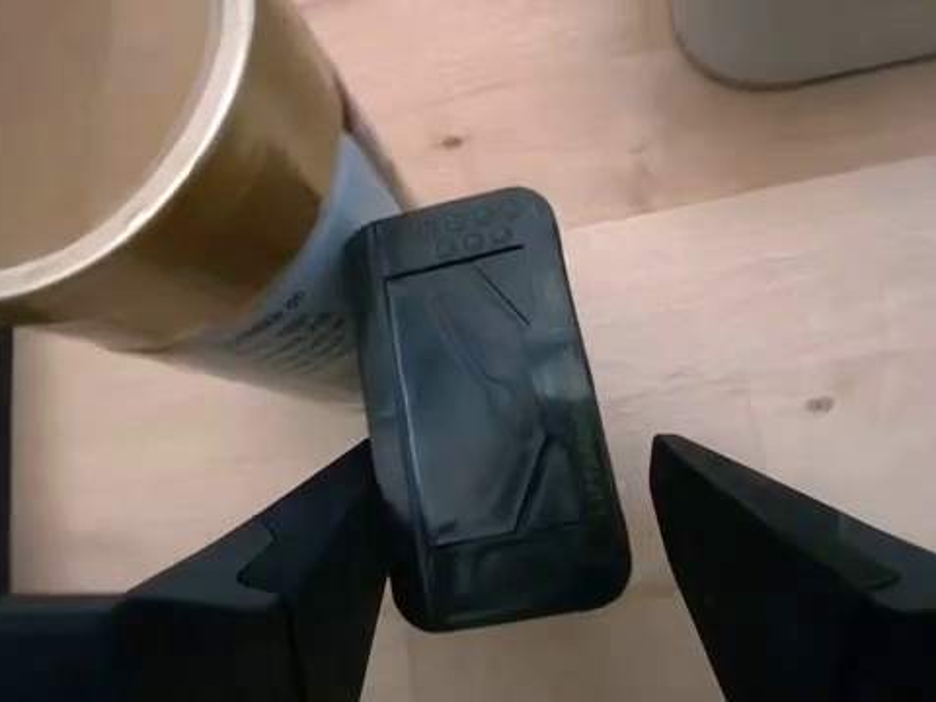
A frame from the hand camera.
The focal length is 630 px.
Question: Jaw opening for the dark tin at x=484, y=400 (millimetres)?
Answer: 30 millimetres

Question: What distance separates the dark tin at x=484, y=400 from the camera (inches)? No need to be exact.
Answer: 3 inches

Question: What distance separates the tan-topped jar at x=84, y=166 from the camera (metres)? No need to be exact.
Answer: 0.07 metres

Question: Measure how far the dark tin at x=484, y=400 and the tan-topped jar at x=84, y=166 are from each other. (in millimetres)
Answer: 54 millimetres

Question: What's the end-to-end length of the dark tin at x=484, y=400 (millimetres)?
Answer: 56 millimetres

